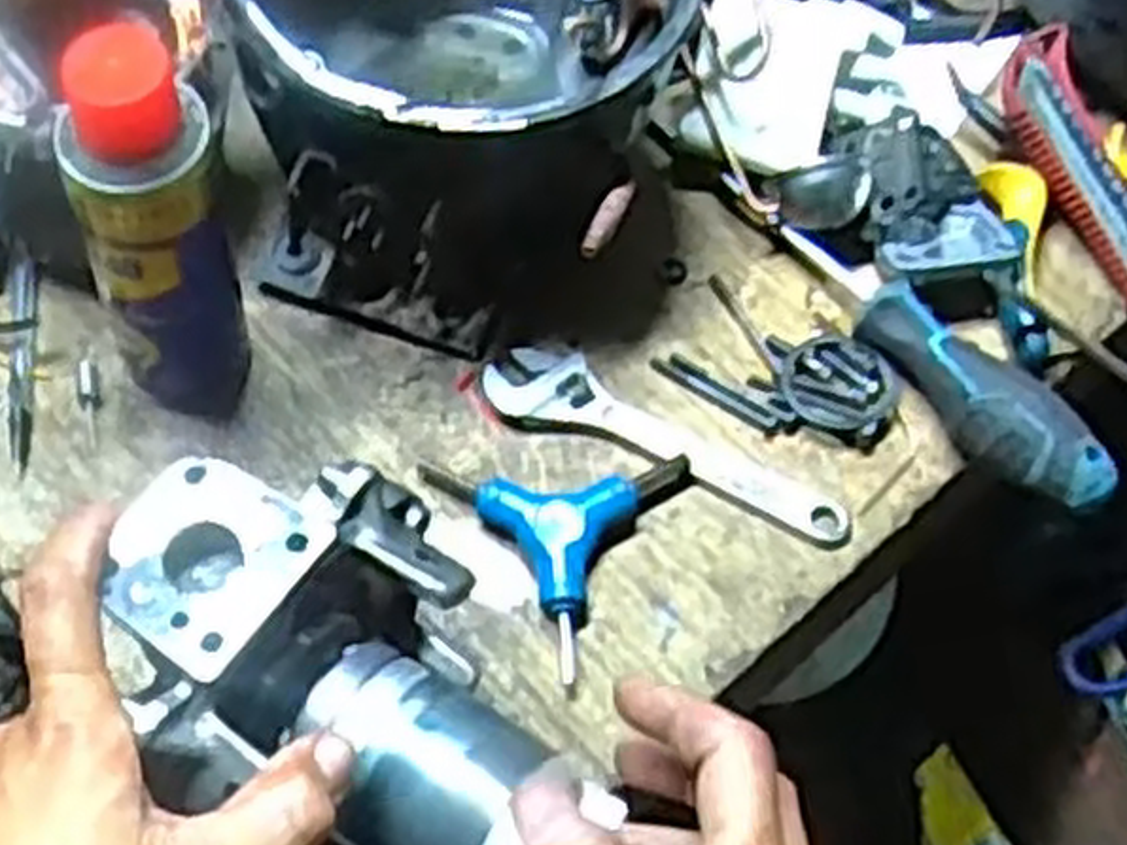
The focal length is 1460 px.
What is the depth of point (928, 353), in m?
0.55
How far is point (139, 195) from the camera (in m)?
0.49
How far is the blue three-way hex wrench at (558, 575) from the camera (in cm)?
53.3
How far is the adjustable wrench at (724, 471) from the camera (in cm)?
56.2
